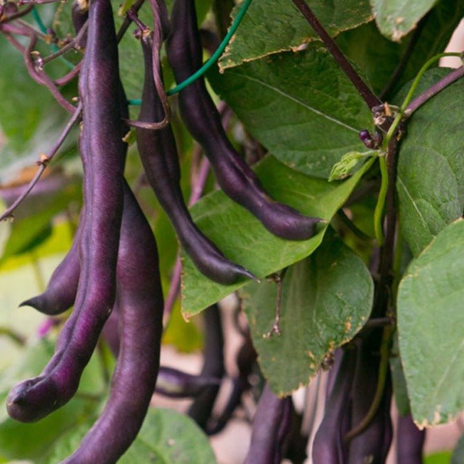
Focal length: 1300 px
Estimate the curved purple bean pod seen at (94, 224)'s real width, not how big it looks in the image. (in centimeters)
about 1.1 cm
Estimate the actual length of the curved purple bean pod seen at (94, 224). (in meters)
about 0.127 m
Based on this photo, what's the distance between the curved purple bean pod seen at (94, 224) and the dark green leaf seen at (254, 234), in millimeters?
about 74 mm
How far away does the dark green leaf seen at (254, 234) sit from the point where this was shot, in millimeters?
about 453 mm
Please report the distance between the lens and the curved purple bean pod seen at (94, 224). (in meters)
about 0.404 m
